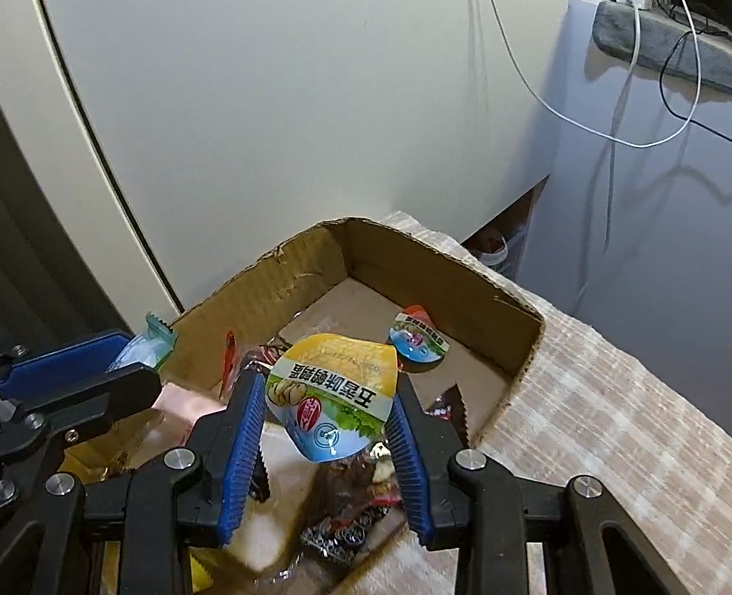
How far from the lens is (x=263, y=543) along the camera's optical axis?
0.532 feet

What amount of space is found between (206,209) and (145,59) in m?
0.114

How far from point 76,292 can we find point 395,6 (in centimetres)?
39.9

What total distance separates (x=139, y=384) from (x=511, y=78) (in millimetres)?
498

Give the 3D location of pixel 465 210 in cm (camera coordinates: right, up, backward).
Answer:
(13.0, 11.1, -50.6)

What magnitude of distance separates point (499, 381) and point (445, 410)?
0.299 feet

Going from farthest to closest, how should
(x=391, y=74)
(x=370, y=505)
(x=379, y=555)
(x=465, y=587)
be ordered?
1. (x=391, y=74)
2. (x=379, y=555)
3. (x=370, y=505)
4. (x=465, y=587)

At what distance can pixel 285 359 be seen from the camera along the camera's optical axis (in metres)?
0.123

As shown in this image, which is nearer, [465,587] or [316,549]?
[465,587]

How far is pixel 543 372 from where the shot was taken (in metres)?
0.258

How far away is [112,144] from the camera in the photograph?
7.40 inches

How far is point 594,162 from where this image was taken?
1.868 feet

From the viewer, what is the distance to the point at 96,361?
0.130 m

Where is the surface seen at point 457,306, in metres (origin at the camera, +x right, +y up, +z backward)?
(0.060, -0.006, -0.260)

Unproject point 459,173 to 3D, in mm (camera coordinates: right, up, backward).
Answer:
(113, 145, -452)

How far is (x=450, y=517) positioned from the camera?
0.228 ft

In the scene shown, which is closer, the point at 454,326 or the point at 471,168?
the point at 454,326

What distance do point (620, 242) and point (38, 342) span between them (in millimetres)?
858

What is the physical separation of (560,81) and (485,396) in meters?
0.523

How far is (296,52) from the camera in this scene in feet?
0.779

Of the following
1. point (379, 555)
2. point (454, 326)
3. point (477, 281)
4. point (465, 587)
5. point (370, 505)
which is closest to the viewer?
point (465, 587)

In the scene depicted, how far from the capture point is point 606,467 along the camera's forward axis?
0.206 m

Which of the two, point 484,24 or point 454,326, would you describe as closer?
point 454,326
